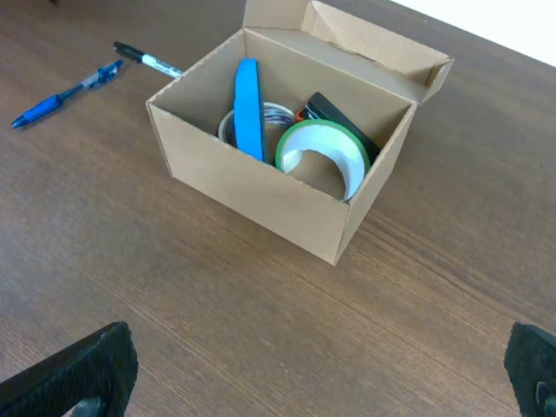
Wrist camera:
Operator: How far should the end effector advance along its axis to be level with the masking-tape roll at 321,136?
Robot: 11.6 in.
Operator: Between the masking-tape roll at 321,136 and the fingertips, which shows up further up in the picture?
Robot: The masking-tape roll at 321,136.
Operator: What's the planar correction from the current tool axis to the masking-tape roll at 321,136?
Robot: Left by 0.2 in, then down by 1.2 in.
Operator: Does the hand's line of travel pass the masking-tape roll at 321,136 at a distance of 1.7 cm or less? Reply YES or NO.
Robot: NO.
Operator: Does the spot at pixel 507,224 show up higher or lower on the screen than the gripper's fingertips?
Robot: Higher.
